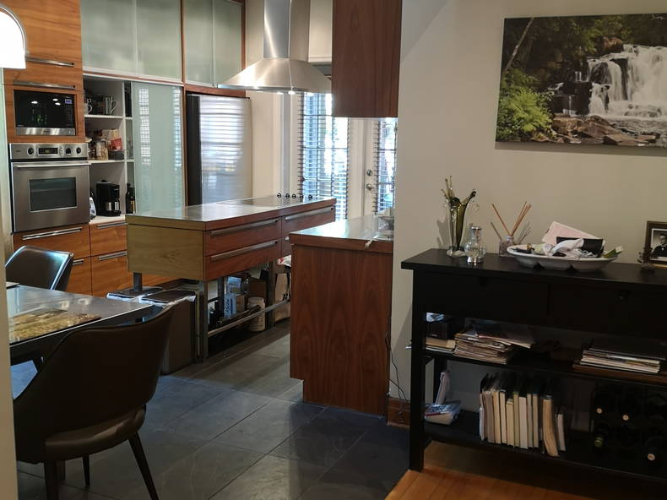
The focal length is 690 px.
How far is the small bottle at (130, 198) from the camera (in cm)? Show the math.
Edges: (130, 182), (131, 213)
Real span ~ 28.2 cm
Span in pixels = sqrt((131 - 130)**2 + (213 - 182)**2) = 31 px
Depth = focal length * real span / span in pixels = 690 * 28.2 / 31 = 627.7 cm
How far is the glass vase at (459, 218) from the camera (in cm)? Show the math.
Edges: (471, 190), (455, 251)
Real span ~ 28.3 cm
Span in pixels = sqrt((471 - 455)**2 + (251 - 190)**2) = 63 px
Depth = focal length * real span / span in pixels = 690 * 28.3 / 63 = 310.0 cm
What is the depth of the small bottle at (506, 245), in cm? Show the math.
Edges: (510, 236), (501, 255)
Real span ~ 9.8 cm
Span in pixels = sqrt((510 - 501)**2 + (255 - 236)**2) = 21 px
Depth = focal length * real span / span in pixels = 690 * 9.8 / 21 = 322.0 cm
